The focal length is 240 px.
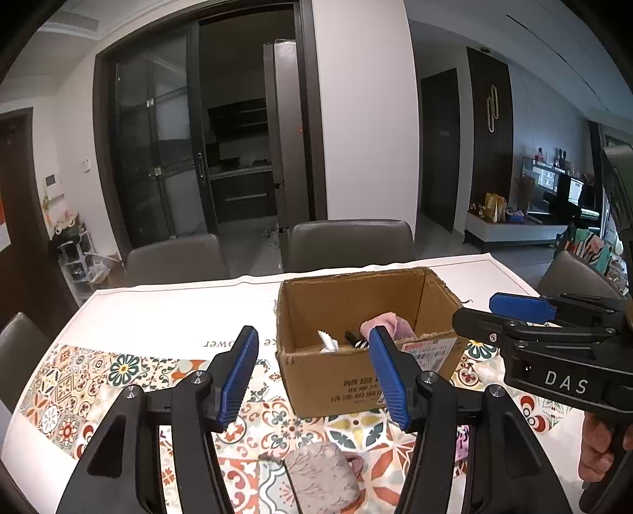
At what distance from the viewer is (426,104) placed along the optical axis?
2548mm

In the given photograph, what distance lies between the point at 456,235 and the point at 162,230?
118.54 inches

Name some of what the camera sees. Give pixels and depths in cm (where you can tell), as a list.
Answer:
- steel refrigerator [283,131]: 134.2 cm
- low cabinet [514,227]: 188.8 cm
- television [544,178]

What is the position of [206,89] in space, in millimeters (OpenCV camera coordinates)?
(-1506, -2524, 2488)

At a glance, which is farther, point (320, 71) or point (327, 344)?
point (320, 71)

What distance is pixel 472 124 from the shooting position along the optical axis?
1787mm

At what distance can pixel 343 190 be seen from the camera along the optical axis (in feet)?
4.45

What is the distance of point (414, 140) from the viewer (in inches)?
47.75

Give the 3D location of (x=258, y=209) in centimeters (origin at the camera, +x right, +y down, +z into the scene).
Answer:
(-75.4, -81.8, 322.6)

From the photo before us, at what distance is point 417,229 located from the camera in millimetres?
2809

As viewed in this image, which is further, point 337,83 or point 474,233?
point 474,233

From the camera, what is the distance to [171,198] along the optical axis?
1395 mm

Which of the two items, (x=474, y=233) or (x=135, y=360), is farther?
(x=474, y=233)

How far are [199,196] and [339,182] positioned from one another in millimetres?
899

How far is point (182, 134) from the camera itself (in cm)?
119.1

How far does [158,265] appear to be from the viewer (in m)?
0.66

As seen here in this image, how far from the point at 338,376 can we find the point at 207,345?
12.08 inches

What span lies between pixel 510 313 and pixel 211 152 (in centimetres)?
383.5
